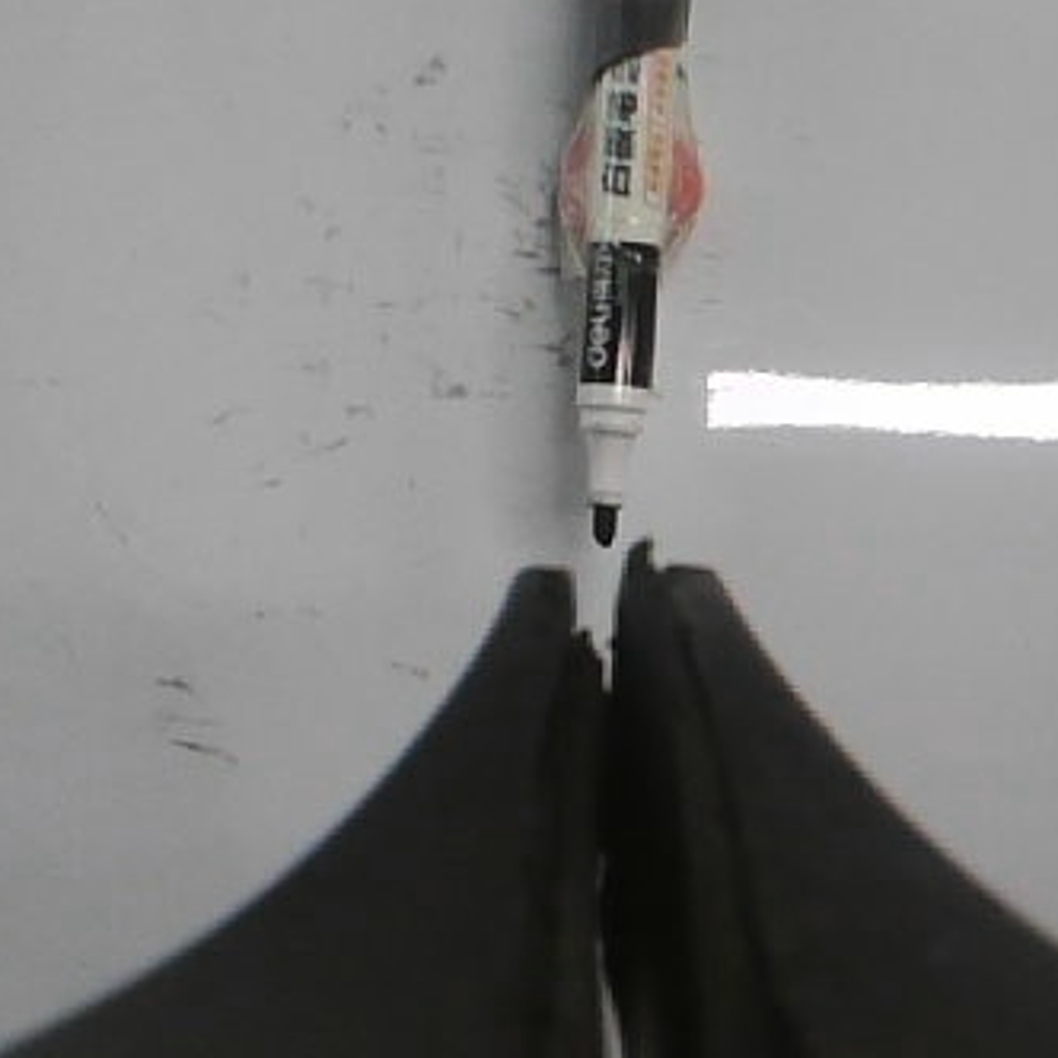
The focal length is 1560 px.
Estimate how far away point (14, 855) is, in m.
0.31
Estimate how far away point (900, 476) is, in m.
0.32
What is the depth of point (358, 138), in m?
0.33
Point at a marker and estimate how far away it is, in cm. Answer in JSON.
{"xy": [632, 186], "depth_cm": 30.4}
